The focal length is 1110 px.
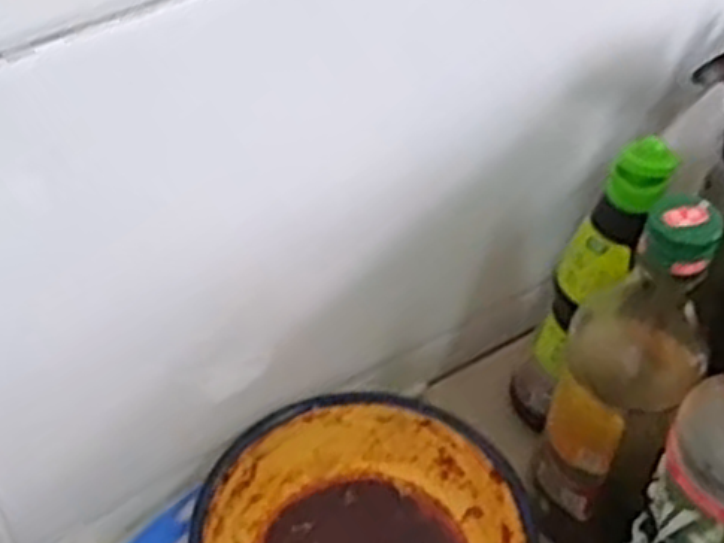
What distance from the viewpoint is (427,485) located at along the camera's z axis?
629mm

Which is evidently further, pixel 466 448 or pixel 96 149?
pixel 96 149

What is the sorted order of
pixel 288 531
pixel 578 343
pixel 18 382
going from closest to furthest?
pixel 578 343 → pixel 288 531 → pixel 18 382

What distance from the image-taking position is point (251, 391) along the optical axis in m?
0.694

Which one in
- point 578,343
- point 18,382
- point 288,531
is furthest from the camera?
point 18,382

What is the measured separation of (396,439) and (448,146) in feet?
0.566

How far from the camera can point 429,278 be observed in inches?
26.48

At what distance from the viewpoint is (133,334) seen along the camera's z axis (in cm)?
69.3

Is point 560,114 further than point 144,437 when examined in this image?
No

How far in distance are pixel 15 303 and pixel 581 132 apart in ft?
1.162

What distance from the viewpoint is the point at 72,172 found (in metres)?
0.677

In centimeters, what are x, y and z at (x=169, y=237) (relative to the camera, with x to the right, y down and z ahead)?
(-12.1, -2.1, 69.4)

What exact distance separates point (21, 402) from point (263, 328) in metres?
0.155

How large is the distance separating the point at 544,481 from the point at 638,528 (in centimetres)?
6.9

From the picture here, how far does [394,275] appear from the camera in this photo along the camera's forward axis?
2.222 ft

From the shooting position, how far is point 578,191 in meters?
0.648

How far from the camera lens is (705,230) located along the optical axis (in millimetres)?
474

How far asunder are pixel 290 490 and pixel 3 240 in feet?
0.769

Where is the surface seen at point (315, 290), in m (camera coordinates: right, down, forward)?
(-0.029, 0.012, 0.691)

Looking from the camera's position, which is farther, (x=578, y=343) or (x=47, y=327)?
(x=47, y=327)

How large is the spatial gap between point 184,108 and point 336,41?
10.3 centimetres

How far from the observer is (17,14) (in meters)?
1.389

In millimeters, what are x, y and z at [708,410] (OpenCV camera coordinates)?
(157, 64, 504)
